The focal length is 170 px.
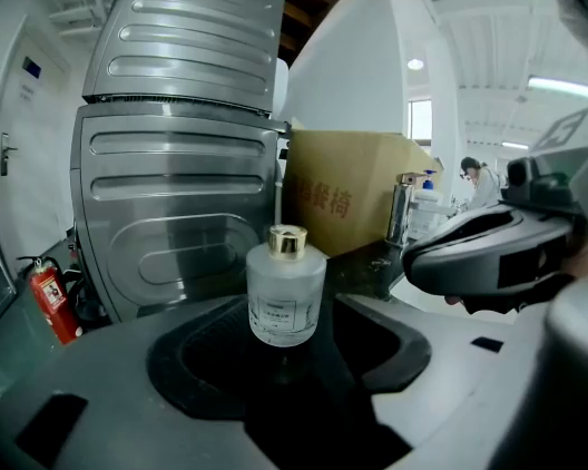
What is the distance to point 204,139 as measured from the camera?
310 millimetres

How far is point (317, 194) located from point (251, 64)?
0.45m

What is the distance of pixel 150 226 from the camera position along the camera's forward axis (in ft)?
0.99

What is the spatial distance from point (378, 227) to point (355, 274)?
0.851 feet

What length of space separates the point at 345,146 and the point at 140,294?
0.71 metres

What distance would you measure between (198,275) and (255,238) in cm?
18.7

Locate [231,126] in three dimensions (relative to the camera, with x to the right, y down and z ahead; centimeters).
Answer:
(-14.9, -25.4, 33.3)

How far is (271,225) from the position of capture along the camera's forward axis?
1.645 ft

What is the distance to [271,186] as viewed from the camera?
458 mm

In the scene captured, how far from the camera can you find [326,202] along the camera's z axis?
0.56 metres

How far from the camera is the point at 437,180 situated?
56.9cm

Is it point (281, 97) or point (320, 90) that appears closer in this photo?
point (281, 97)

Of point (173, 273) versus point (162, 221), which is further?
point (173, 273)

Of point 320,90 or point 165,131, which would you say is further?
point 320,90

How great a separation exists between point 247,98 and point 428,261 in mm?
467

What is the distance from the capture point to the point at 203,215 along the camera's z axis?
1.210ft

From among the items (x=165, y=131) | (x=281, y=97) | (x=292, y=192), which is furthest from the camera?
(x=292, y=192)

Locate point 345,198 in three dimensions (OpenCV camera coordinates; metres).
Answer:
(0.161, -0.111, 0.502)

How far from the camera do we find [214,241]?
40.7cm

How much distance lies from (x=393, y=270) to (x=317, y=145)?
1.569ft

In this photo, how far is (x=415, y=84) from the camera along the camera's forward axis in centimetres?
321.0

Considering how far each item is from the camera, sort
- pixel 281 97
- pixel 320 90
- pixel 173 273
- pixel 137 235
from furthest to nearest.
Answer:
pixel 320 90
pixel 281 97
pixel 173 273
pixel 137 235

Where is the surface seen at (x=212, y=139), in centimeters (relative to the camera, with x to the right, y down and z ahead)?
(-18.6, -21.3, 32.1)
